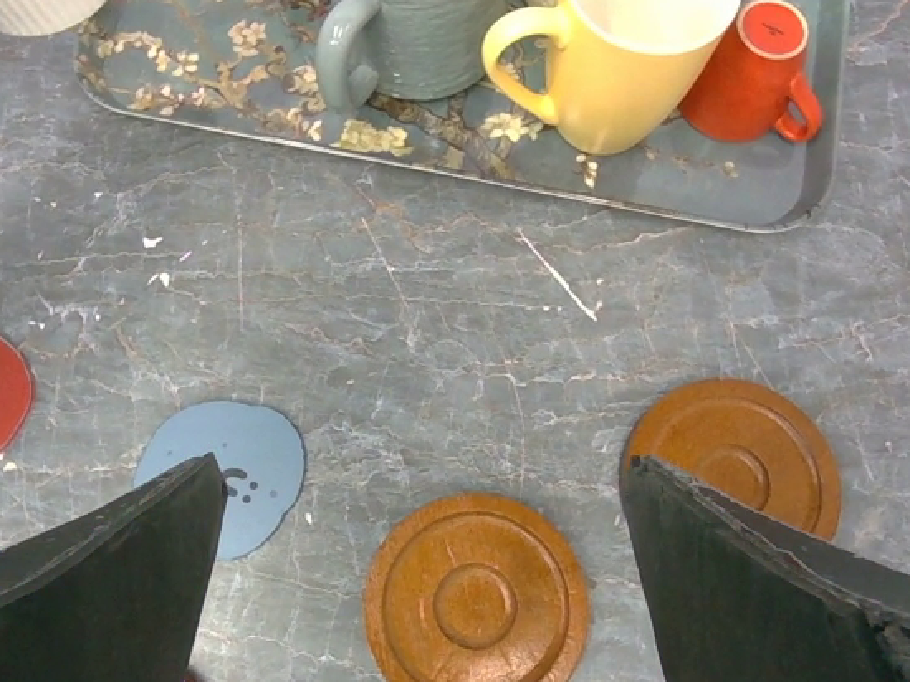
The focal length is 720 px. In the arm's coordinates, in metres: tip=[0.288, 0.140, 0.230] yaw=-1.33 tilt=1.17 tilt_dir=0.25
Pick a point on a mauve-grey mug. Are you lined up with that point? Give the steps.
Mauve-grey mug: pixel (399, 35)
Going straight down, the gripper lands at: (429, 545)
Gap right in the picture: about -0.016 m
Gap up in the picture: about 0.253 m
Picture right, in the arm's axes = (cos(yaw), sin(yaw)) = (cos(-1.33), sin(-1.33)) = (0.238, -0.971)
Picture up, in the arm's axes = (-sin(yaw), cos(yaw)) = (0.971, 0.238)
Move = gap right * picture right + gap up * picture up = -0.016 * (0.238, -0.971) + 0.253 * (0.971, 0.238) = (0.242, 0.076) m
New position = tip + move = (0.288, 0.140) + (0.242, 0.076) = (0.530, 0.216) m
Distance to move = sqrt(0.242^2 + 0.076^2) = 0.254 m
Lined up (within 0.02 m)? 0.254 >= 0.02, so no
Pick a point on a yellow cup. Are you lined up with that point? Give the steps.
Yellow cup: pixel (634, 38)
Going straight down, the gripper lands at: (429, 545)
Gap right in the picture: about 0.094 m
Gap up in the picture: about 0.221 m
Picture right, in the arm's axes = (cos(yaw), sin(yaw)) = (cos(-1.33), sin(-1.33)) = (0.238, -0.971)
Picture up, in the arm's axes = (-sin(yaw), cos(yaw)) = (0.971, 0.238)
Move = gap right * picture right + gap up * picture up = 0.094 * (0.238, -0.971) + 0.221 * (0.971, 0.238) = (0.237, -0.039) m
New position = tip + move = (0.288, 0.140) + (0.237, -0.039) = (0.525, 0.101) m
Distance to move = sqrt(0.237^2 + (-0.039)^2) = 0.240 m
Lined up (within 0.02 m)? 0.240 >= 0.02, so no
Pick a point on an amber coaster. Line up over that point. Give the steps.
Amber coaster: pixel (477, 590)
Going straight down, the gripper lands at: (429, 545)
Gap right in the picture: about 0.023 m
Gap up in the picture: about -0.021 m
Picture right, in the arm's axes = (cos(yaw), sin(yaw)) = (cos(-1.33), sin(-1.33)) = (0.238, -0.971)
Picture up, in the arm's axes = (-sin(yaw), cos(yaw)) = (0.971, 0.238)
Move = gap right * picture right + gap up * picture up = 0.023 * (0.238, -0.971) + (-0.021) * (0.971, 0.238) = (-0.015, -0.027) m
New position = tip + move = (0.288, 0.140) + (-0.015, -0.027) = (0.273, 0.113) m
Distance to move = sqrt((-0.015)^2 + (-0.027)^2) = 0.031 m
Lined up before moving (within 0.02 m)? 0.031 >= 0.02, so no
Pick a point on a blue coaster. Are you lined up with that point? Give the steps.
Blue coaster: pixel (234, 429)
Going straight down, the gripper lands at: (429, 545)
Gap right in the picture: about -0.104 m
Gap up in the picture: about 0.060 m
Picture right, in the arm's axes = (cos(yaw), sin(yaw)) = (cos(-1.33), sin(-1.33)) = (0.238, -0.971)
Picture up, in the arm's axes = (-sin(yaw), cos(yaw)) = (0.971, 0.238)
Move = gap right * picture right + gap up * picture up = -0.104 * (0.238, -0.971) + 0.060 * (0.971, 0.238) = (0.034, 0.115) m
New position = tip + move = (0.288, 0.140) + (0.034, 0.115) = (0.322, 0.255) m
Distance to move = sqrt(0.034^2 + 0.115^2) = 0.120 m
Lined up (within 0.02 m)? 0.120 >= 0.02, so no
